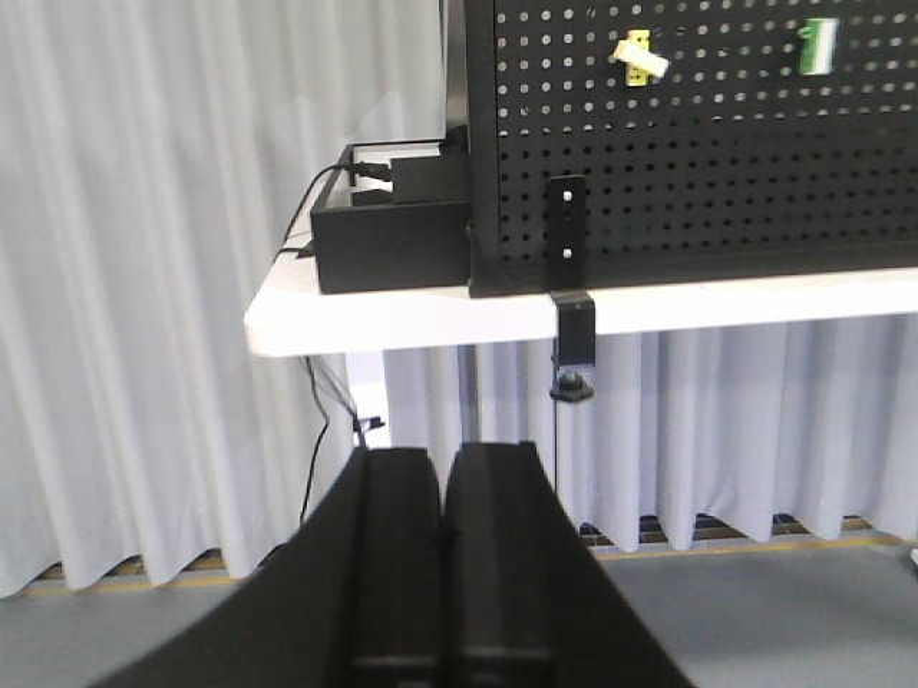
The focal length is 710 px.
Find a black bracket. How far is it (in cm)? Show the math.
Pixel: (575, 344)
Edge pixels: (568, 176), (574, 400)
Apparent size = sqrt((574 - 568)^2 + (400 - 176)^2) = 224 px
Physical size: about 18.2 cm
Depth = focal length * physical size / apparent size = 710 * 18.2 / 224 = 57.7 cm
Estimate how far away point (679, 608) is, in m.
1.385
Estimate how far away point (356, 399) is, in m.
0.853
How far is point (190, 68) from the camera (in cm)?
120.6
